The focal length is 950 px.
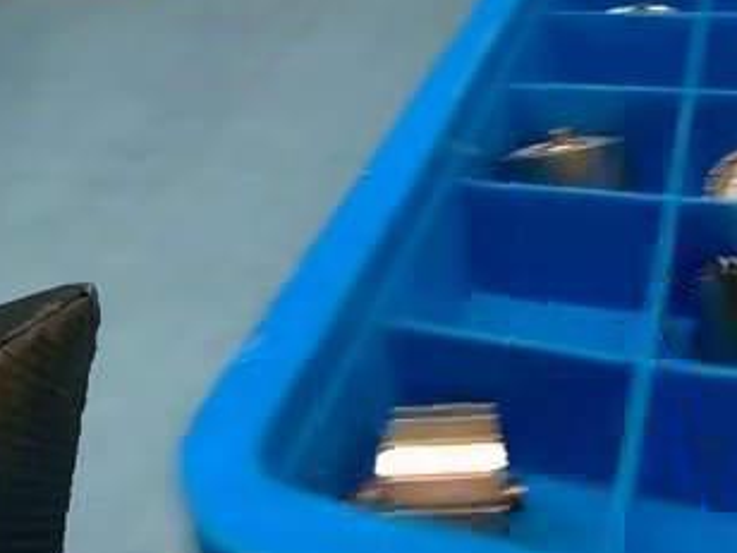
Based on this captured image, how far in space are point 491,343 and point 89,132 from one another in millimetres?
240

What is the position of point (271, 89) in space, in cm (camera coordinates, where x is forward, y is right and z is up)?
(39.0, -4.1, 7.8)

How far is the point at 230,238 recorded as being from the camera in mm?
305

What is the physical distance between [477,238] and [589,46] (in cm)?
10.0

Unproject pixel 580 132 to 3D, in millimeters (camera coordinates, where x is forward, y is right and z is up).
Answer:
(269, 59, 40)

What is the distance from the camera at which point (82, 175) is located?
35.1 centimetres

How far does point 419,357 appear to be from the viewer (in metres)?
0.199

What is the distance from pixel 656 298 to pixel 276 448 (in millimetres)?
96

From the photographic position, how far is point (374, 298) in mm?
192

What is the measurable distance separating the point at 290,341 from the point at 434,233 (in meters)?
0.060

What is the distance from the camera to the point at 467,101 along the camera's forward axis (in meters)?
0.240

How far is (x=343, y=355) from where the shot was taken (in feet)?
0.589

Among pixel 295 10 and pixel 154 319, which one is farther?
pixel 295 10

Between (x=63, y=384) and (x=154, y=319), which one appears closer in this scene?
(x=63, y=384)

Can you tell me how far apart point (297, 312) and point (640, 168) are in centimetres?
13.2

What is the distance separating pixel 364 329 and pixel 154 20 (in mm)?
342

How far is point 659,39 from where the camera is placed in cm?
30.1

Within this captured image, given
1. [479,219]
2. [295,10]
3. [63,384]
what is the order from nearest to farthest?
[63,384] → [479,219] → [295,10]

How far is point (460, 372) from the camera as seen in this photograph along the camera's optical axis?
0.656ft

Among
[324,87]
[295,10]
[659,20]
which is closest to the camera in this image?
[659,20]

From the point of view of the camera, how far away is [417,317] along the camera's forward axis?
0.699 feet

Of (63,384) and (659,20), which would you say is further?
(659,20)

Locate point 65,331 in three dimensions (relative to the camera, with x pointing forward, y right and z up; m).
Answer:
(0.094, -0.030, -0.006)
